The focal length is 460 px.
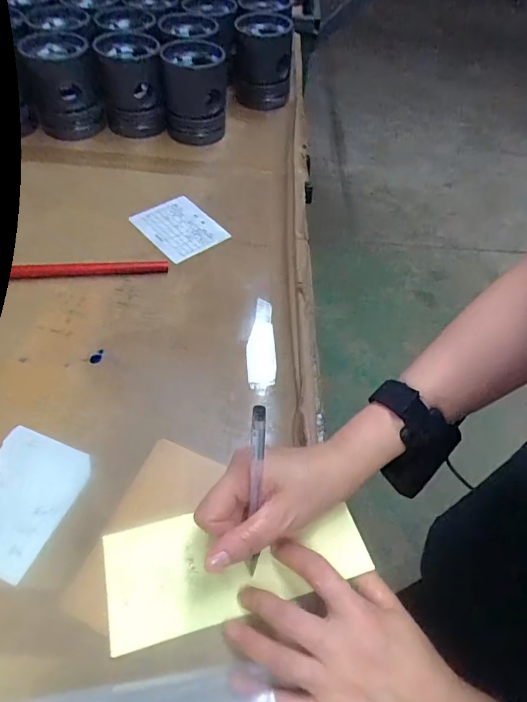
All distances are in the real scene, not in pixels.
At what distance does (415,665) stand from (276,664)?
0.307 feet

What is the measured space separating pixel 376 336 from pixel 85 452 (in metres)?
1.46

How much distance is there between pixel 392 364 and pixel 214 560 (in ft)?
4.82

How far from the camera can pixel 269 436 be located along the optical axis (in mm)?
411

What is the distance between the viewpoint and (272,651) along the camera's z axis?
0.960 feet

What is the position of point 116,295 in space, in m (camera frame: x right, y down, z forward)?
(-0.163, -0.062, 0.515)

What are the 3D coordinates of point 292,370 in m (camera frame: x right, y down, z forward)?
(0.029, 0.020, 0.466)

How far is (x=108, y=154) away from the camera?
27.77 inches

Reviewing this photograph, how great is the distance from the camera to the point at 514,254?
7.466ft

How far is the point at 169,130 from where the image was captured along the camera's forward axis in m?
0.75

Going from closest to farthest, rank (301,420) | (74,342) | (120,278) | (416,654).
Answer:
(416,654) < (301,420) < (74,342) < (120,278)

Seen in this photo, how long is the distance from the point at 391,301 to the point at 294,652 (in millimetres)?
1667

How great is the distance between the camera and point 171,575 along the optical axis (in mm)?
343

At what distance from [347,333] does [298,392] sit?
4.253ft

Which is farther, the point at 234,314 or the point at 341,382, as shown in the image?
the point at 341,382

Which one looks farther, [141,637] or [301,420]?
[301,420]

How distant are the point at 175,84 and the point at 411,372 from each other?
1.888ft

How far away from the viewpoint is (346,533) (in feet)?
1.18

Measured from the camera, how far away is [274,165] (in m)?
0.71

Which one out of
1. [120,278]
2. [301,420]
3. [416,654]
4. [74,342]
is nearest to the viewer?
[416,654]

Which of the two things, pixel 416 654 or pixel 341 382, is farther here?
pixel 341 382

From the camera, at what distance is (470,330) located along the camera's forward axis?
37.0cm

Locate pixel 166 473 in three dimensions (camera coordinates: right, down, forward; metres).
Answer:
(-0.083, 0.105, 0.398)
